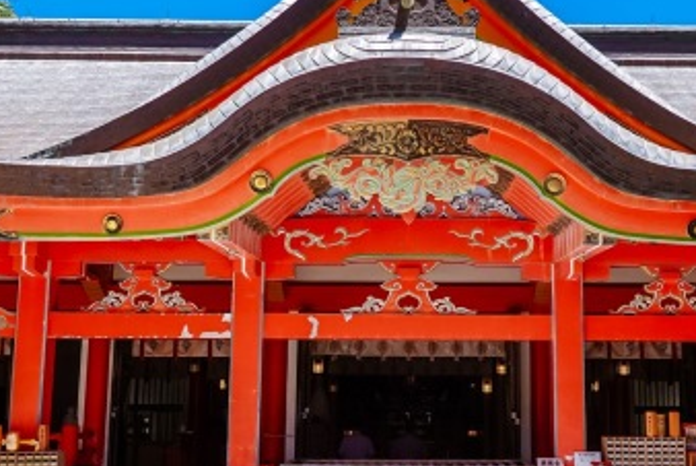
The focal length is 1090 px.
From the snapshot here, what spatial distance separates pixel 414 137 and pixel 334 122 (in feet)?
2.58

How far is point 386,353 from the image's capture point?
1344 cm

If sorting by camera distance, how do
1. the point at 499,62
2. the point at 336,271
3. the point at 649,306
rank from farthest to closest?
the point at 336,271
the point at 649,306
the point at 499,62

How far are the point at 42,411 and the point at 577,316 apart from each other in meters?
5.31

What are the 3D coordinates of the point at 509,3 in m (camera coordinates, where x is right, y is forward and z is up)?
(1.58, 10.50, 2.24)

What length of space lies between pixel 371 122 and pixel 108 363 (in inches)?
239

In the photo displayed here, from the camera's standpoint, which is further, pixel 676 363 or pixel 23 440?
pixel 676 363

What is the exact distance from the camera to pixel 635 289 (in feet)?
44.2

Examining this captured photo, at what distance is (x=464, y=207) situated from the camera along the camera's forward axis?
11.3m

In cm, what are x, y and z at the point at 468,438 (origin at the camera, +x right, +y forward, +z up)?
(164, 1482, -277)

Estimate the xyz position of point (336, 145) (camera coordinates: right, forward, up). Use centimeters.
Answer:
(-10, 972, 78)

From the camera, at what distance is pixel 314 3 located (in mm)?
10621

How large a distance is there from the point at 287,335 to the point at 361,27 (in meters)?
3.13

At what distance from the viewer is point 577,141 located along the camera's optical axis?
9.46 m

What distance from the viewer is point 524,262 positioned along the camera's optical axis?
37.4ft

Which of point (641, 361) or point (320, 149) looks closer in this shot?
point (320, 149)

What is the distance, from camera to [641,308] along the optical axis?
1097 cm

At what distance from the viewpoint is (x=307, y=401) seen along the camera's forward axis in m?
13.9

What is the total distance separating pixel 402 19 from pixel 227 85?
182 cm

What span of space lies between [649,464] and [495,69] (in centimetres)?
439

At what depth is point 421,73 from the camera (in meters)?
9.16

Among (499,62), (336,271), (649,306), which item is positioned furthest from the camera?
(336,271)

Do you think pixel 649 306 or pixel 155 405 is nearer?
pixel 649 306
